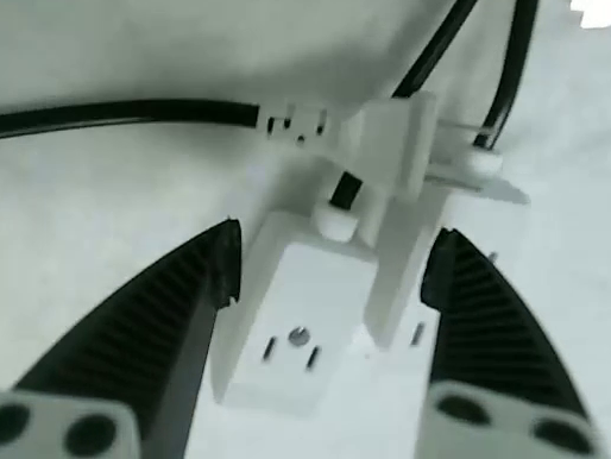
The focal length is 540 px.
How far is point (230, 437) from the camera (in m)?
0.166
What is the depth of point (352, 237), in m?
0.141
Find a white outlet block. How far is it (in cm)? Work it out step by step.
Location: (284, 337)
Edges: (252, 407), (327, 239)
Apparent span = sqrt((327 - 252)^2 + (407 - 239)^2) = 184 px
Physical span: about 4.9 cm
Depth = focal length * physical span / apparent span = 540 * 4.9 / 184 = 14.4 cm
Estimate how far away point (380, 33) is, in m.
0.135
